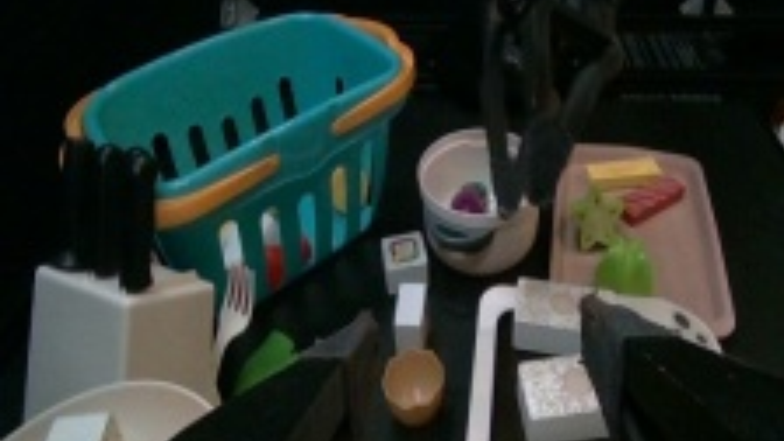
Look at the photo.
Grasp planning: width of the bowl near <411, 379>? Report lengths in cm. 4cm
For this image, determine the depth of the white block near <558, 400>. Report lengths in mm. 322mm
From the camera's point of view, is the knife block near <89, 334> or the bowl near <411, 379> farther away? The bowl
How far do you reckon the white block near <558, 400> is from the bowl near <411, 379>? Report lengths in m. 0.10m
